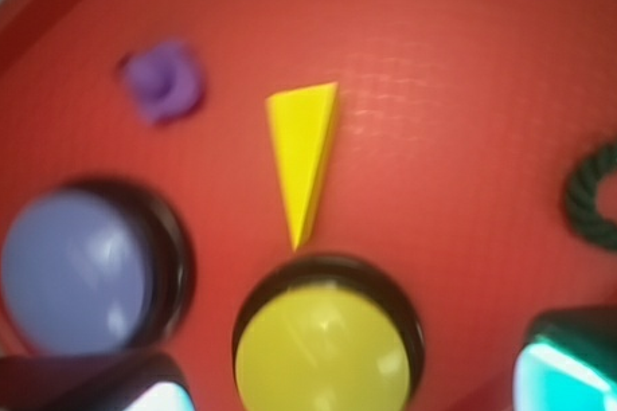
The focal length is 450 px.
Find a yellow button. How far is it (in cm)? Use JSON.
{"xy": [321, 367], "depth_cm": 17.8}
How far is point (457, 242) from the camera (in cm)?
20.4
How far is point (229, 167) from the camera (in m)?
0.208
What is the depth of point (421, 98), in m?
0.201
